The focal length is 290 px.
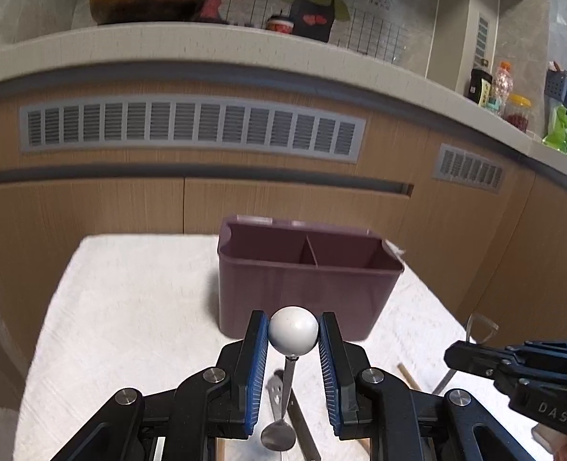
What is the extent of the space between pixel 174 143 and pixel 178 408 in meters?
0.408

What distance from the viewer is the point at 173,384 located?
22.9 cm

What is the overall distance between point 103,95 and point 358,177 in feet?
1.497

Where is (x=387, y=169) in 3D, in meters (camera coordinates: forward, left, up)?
(0.521, -0.197, 0.118)

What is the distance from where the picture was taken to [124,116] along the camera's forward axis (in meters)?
0.363

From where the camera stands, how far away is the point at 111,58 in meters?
0.297

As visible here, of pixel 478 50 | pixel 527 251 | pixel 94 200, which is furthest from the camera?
pixel 478 50

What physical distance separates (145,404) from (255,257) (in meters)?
0.260

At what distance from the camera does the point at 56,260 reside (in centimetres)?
42.6

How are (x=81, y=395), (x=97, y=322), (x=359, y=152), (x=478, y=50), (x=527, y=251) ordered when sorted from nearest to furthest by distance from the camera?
1. (x=81, y=395)
2. (x=97, y=322)
3. (x=359, y=152)
4. (x=527, y=251)
5. (x=478, y=50)

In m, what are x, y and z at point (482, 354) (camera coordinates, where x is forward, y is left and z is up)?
(0.151, -0.135, -0.083)

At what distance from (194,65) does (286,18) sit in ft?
1.936

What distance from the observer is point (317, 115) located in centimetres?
44.2

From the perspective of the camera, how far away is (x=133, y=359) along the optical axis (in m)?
0.242

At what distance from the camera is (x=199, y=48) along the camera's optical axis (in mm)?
328

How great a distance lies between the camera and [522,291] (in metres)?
0.617

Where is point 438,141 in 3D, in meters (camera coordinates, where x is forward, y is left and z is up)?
(0.520, -0.316, 0.187)

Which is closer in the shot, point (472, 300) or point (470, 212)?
point (470, 212)

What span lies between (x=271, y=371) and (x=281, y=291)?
0.273ft

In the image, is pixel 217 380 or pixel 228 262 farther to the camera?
pixel 228 262

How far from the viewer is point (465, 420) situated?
0.053 m

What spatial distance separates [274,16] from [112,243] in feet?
2.632

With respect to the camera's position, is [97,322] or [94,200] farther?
[94,200]
